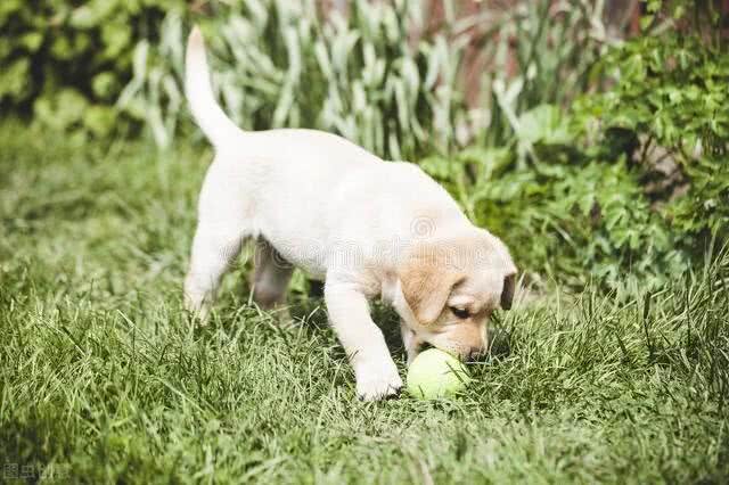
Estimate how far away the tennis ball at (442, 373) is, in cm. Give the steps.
Opposite edges: (406, 379), (470, 379)
Physical size ≈ 21.7 cm
Apparent size = 470 - 406 = 64 px
Focal length ≈ 830 px
Distance from the camera = focal length · physical size / apparent size = 830 · 21.7 / 64 = 281.4 cm
